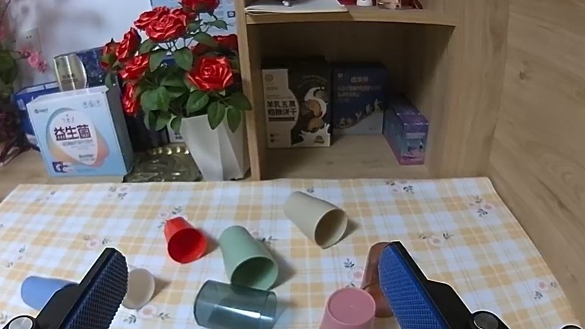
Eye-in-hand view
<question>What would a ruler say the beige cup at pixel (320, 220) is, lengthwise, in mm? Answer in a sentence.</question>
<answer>The estimate for the length of the beige cup at pixel (320, 220) is 114 mm.</answer>
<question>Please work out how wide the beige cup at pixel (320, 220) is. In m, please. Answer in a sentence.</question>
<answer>The breadth of the beige cup at pixel (320, 220) is about 0.062 m.</answer>
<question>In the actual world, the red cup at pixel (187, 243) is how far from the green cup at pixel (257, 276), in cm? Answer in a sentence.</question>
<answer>A straight line from the red cup at pixel (187, 243) to the green cup at pixel (257, 276) would be 13.3 cm long.</answer>
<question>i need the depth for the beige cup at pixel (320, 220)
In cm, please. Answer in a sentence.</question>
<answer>Seen from the camera, the beige cup at pixel (320, 220) lies at a depth of 52.4 cm.</answer>
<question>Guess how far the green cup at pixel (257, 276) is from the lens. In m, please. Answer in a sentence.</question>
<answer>From the viewpoint of this photo, the green cup at pixel (257, 276) is 0.501 m away.</answer>
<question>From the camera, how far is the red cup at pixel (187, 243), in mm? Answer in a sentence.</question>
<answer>The z-distance from the camera to the red cup at pixel (187, 243) is 562 mm.</answer>
